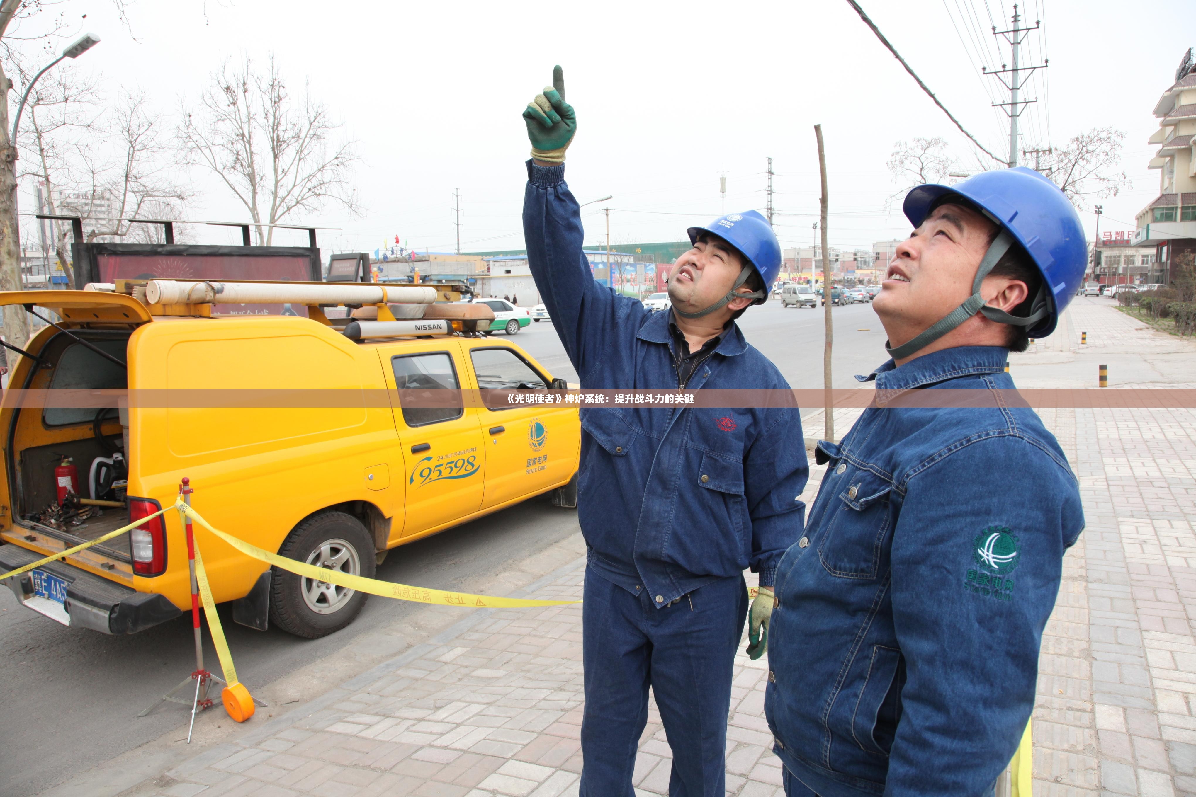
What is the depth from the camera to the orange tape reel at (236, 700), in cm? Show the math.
Edge pixels: (226, 686), (246, 719)
True size across the line of sight ≈ 19.8 cm
Size in the image = sqrt((246 - 226)^2 + (719 - 686)^2) = 39 px
Focal length ≈ 700 px
Depth = focal length * true size / size in the image = 700 * 19.8 / 39 = 355.4 cm
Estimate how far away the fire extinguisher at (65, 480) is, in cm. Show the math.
Edge pixels: (64, 455), (58, 505)
True size across the line of sight ≈ 34.1 cm
Size in the image = sqrt((64 - 58)^2 + (505 - 455)^2) = 50 px
Depth = focal length * true size / size in the image = 700 * 34.1 / 50 = 477.4 cm
